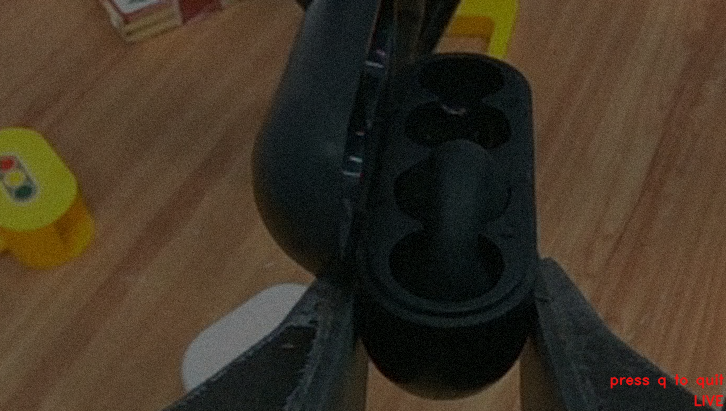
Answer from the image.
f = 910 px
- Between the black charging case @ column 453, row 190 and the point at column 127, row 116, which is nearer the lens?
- The black charging case @ column 453, row 190.
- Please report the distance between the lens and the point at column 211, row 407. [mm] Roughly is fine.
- 87 mm.
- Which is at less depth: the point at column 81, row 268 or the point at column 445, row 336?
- The point at column 445, row 336.
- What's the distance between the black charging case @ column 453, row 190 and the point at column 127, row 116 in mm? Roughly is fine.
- 392 mm.
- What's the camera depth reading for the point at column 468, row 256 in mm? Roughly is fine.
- 117 mm.
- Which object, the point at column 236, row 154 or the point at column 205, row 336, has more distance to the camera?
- The point at column 236, row 154.
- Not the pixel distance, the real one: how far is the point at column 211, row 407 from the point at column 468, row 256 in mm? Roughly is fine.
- 42 mm.
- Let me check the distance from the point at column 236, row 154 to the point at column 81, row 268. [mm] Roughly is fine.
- 93 mm.
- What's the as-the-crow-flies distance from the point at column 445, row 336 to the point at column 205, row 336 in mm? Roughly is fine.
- 290 mm.
